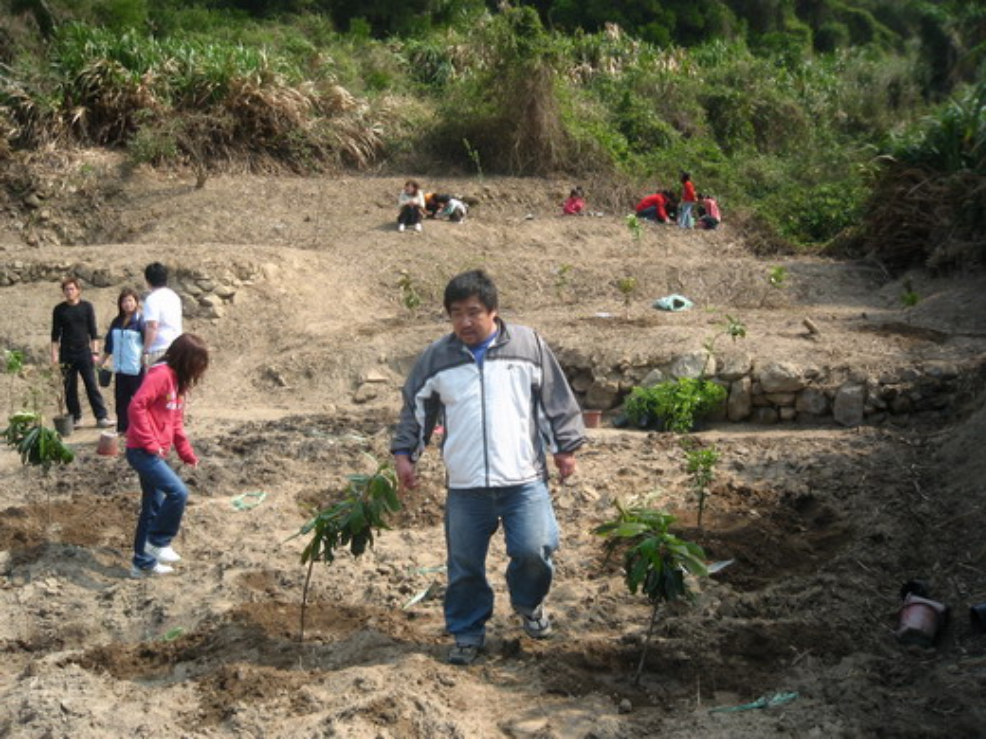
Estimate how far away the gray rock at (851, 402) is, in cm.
910.9
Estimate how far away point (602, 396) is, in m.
10.125
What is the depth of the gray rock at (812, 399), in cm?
932.8
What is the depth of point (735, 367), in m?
9.547
